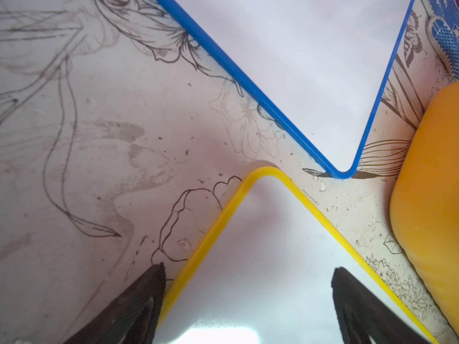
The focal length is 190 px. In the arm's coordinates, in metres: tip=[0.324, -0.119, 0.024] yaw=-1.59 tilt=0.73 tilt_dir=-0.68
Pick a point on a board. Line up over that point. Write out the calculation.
Board: at (251, 291)
Where the gripper would land: (235, 265)
Offset right in the image: about 0.010 m
Offset up in the image: about -0.016 m
Image right, in the arm's axes = (cos(yaw), sin(yaw)) = (cos(-1.59), sin(-1.59)) = (-0.019, -1.000)
Image up, in the arm's axes = (-sin(yaw), cos(yaw)) = (1.000, -0.019)
Move = offset right * image right + offset up * image up = 0.010 * (-0.019, -1.000) + (-0.016) * (1.000, -0.019) = (-0.016, -0.010) m
Goal = tip + move = (0.324, -0.119) + (-0.016, -0.010) = (0.308, -0.129) m
Length of the move = sqrt((-0.016)^2 + (-0.010)^2) = 0.019 m
Lined up before the move (within 0.02 m)? 0.019 < 0.02, so yes
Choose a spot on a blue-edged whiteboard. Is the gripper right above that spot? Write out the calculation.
Blue-edged whiteboard: at (311, 53)
Where the gripper would land: (235, 265)
Offset right in the image: about 0.061 m
Offset up in the image: about 0.136 m
Image right, in the arm's axes = (cos(yaw), sin(yaw)) = (cos(-1.59), sin(-1.59)) = (-0.019, -1.000)
Image up, in the arm's axes = (-sin(yaw), cos(yaw)) = (1.000, -0.019)
Move = offset right * image right + offset up * image up = 0.061 * (-0.019, -1.000) + 0.136 * (1.000, -0.019) = (0.135, -0.064) m
Goal = tip + move = (0.324, -0.119) + (0.135, -0.064) = (0.459, -0.183) m
Length of the move = sqrt(0.135^2 + (-0.064)^2) = 0.149 m
Lined up (within 0.02 m)? 0.149 >= 0.02, so no
